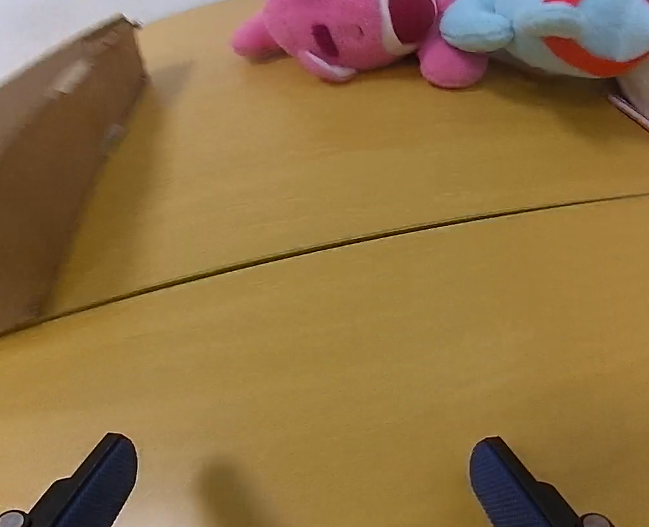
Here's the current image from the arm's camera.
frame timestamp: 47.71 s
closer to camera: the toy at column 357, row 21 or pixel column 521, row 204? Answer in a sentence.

Pixel column 521, row 204 sits closer.

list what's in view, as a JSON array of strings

["pink plush toy", "light blue and red plush toy", "cardboard box", "wood-look tabletop", "two gripper fingers"]

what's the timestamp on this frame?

47.71 s

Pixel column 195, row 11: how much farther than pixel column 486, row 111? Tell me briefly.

Estimated 39.1 cm.

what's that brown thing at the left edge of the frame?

It's a cardboard box, only partly in view.

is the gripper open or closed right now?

open

